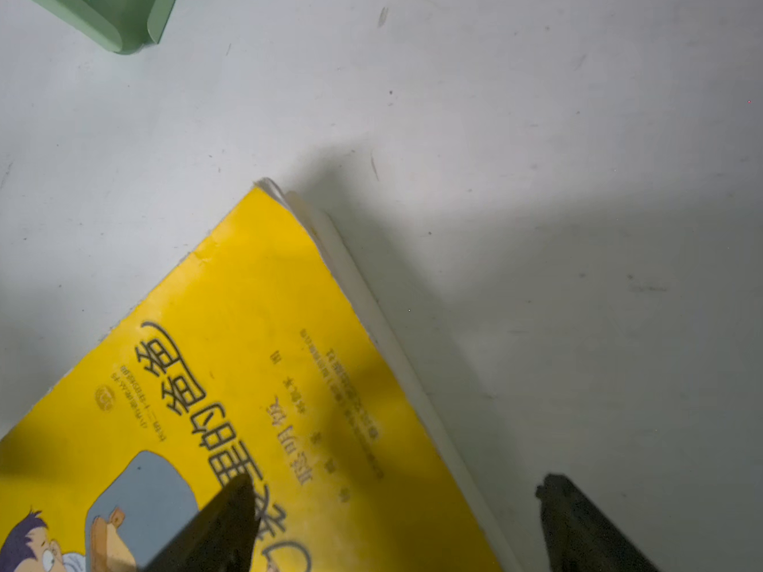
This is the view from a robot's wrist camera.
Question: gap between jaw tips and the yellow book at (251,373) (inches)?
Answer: The distance from the fingertips to the yellow book at (251,373) is 2.3 inches.

